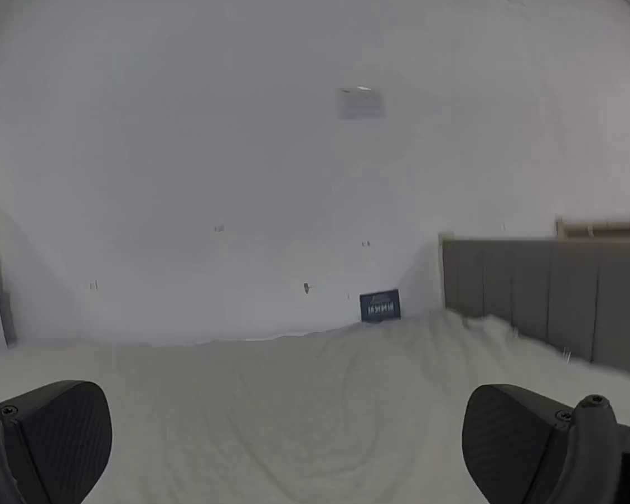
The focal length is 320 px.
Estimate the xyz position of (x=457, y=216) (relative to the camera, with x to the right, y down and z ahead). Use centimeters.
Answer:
(67.2, -16.0, 139.2)

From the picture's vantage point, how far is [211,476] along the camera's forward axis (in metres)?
0.429

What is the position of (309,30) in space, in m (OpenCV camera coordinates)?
(-0.011, -1.069, 1.285)

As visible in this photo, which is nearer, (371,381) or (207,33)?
(371,381)

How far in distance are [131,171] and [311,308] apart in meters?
0.998

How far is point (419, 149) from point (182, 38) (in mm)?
1270

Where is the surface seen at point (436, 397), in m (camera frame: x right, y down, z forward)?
(0.259, 0.308, 0.598)

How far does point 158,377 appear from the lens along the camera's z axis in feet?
2.757

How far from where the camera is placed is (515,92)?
1431 millimetres

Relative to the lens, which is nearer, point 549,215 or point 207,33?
point 207,33

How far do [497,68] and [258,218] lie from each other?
1.572 m

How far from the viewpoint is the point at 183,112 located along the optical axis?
123.4 cm

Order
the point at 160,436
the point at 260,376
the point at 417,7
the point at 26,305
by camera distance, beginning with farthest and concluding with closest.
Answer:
the point at 417,7, the point at 26,305, the point at 260,376, the point at 160,436

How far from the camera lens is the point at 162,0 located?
1182 millimetres

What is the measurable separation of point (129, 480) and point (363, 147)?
137.7cm

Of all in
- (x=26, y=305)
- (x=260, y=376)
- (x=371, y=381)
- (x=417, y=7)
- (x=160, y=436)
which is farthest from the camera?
(x=417, y=7)

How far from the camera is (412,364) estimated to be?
0.784m

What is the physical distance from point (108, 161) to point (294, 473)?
1416mm

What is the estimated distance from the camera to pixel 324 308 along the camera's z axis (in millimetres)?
1327

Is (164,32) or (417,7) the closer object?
(164,32)

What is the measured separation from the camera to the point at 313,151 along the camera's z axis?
4.289 ft

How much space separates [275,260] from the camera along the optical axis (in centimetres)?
130.0

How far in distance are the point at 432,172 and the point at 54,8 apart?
2434 millimetres
